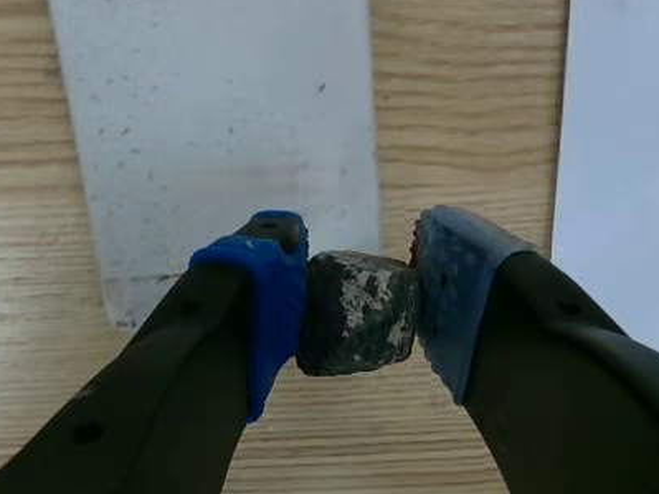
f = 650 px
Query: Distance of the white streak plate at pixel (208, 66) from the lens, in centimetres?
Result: Roughly 12.3 centimetres
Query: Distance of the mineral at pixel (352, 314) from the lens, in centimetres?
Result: Roughly 12.5 centimetres
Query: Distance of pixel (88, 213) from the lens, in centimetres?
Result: Roughly 13.2 centimetres
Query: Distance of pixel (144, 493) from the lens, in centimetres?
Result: Roughly 7.4 centimetres
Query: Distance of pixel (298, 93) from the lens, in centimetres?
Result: Roughly 12.5 centimetres
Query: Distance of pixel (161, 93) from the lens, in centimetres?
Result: Roughly 12.4 centimetres
